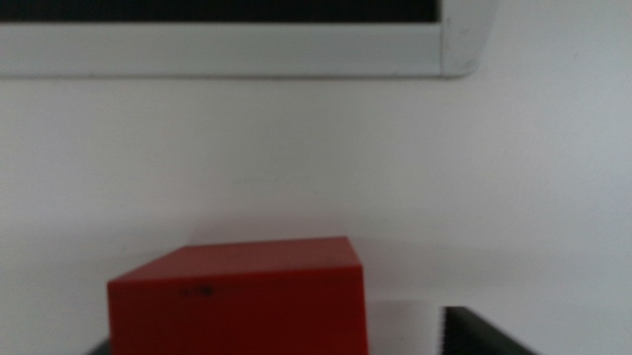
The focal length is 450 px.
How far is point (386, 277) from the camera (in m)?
0.15
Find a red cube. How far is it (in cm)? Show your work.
Location: (239, 298)
Edge pixels: (108, 295), (363, 295)
Size in pixels = 363 - 108 = 255 px
Physical size ≈ 5.8 cm
Distance from the camera = focal length × physical size / size in pixels = 450 × 5.8 / 255 = 10.2 cm
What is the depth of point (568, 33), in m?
0.14
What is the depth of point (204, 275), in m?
0.10
